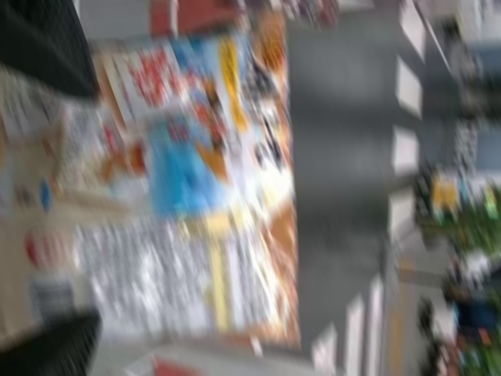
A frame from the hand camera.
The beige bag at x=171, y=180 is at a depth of 0.185 metres.
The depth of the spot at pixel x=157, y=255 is 0.190 metres.
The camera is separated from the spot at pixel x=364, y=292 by 4.251 metres.
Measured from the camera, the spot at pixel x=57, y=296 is 0.184 metres away.
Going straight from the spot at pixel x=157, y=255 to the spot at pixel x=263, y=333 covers 0.069 metres.
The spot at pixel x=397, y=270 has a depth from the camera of 5.294 metres.
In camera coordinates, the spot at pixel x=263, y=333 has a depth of 0.212 metres.
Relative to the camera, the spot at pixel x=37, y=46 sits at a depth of 0.130 metres.
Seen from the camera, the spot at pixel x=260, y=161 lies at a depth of 0.199 metres.
